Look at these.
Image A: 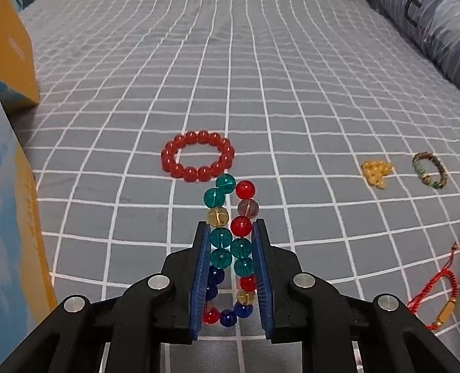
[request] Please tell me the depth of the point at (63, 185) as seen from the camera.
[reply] Approximately 243 millimetres.
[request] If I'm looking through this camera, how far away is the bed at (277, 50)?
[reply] Approximately 518 millimetres.
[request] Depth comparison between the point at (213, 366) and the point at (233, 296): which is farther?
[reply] The point at (233, 296).
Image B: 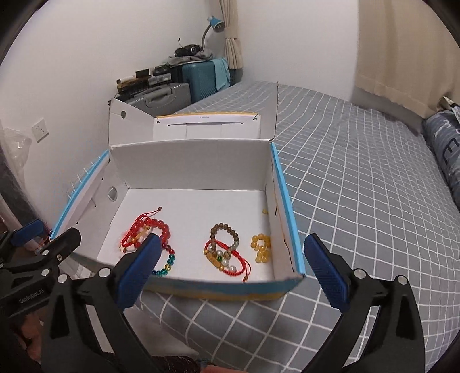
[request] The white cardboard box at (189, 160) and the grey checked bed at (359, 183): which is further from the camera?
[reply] The grey checked bed.
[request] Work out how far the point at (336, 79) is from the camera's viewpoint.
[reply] Approximately 872 millimetres.
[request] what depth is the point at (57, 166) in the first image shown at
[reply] Approximately 257 millimetres.
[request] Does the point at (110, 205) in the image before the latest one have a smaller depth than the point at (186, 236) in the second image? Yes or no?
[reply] Yes.
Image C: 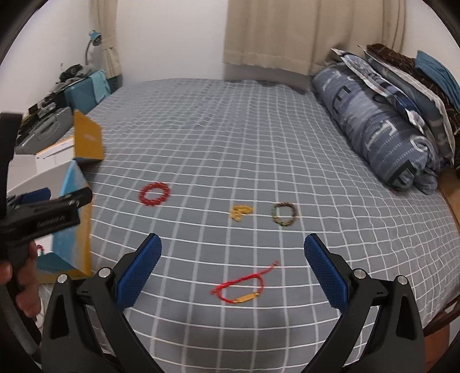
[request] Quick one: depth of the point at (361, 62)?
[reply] Approximately 523 millimetres.
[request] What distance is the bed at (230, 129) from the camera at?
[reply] Approximately 650 millimetres.
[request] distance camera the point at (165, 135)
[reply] Approximately 594 millimetres.
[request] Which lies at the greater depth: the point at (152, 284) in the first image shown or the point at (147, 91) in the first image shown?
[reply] The point at (147, 91) in the first image shown.
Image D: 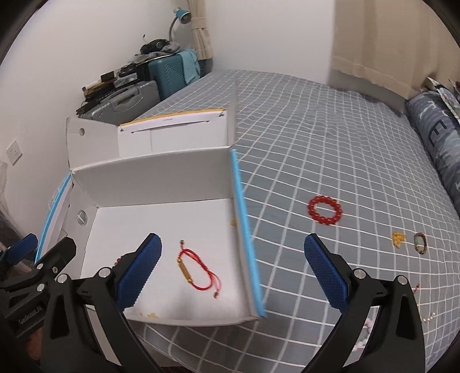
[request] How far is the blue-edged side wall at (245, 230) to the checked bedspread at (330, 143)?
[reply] Approximately 500 millimetres.
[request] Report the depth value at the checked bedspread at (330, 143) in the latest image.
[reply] Approximately 519 millimetres.
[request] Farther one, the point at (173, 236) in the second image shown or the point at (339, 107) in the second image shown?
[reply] The point at (339, 107) in the second image shown.
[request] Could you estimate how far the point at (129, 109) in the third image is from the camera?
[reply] Approximately 787 millimetres.
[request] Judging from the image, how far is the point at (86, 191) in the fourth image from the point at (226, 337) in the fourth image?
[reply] Approximately 385 millimetres.
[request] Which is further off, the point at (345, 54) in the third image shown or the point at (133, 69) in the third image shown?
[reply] The point at (133, 69) in the third image shown.
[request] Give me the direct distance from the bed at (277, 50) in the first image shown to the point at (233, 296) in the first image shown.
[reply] Approximately 497 millimetres.
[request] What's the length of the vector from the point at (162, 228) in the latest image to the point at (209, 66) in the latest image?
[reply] Approximately 1310 millimetres.
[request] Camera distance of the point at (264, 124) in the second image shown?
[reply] Approximately 440 millimetres.
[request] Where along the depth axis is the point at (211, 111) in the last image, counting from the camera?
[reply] Approximately 469 millimetres.
